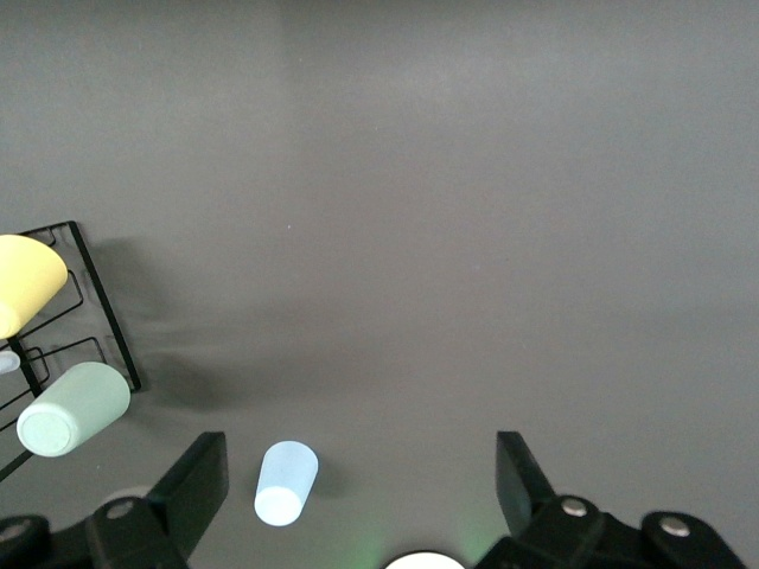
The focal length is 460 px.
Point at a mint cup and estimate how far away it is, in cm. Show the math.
Location: (74, 409)
Edge pixels: (53, 383), (91, 437)
Span in pixels = √((91 - 53)² + (437 - 383)²) = 66 px
True span ≈ 6.6 cm
Depth = focal length · true span / span in pixels = 460 · 6.6 / 66 = 46.0 cm
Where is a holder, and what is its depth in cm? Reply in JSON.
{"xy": [101, 309], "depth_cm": 57.1}
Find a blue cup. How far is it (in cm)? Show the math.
Location: (286, 483)
Edge pixels: (268, 524), (299, 442)
Span in pixels = √((299 - 268)² + (524 - 442)²) = 88 px
True span ≈ 10.7 cm
Depth = focal length · true span / span in pixels = 460 · 10.7 / 88 = 55.9 cm
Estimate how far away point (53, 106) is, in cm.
50.5
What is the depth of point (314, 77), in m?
0.50
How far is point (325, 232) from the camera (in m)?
0.55
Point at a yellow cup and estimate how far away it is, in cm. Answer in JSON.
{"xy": [24, 281], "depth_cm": 42.9}
